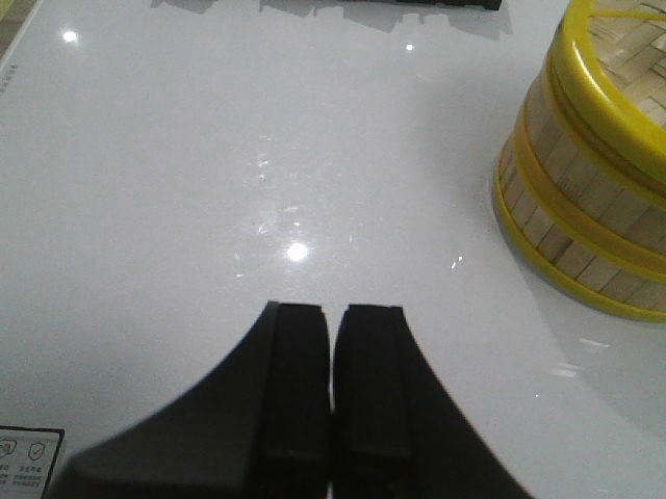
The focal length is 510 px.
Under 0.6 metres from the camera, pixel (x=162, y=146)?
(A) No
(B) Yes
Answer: (B)
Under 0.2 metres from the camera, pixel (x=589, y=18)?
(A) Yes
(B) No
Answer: (B)
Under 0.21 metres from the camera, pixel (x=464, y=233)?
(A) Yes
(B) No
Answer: (B)
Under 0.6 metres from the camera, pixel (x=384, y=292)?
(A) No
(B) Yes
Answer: (B)
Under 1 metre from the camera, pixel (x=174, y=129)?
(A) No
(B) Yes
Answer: (B)
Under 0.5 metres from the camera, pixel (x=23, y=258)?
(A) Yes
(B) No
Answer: (A)
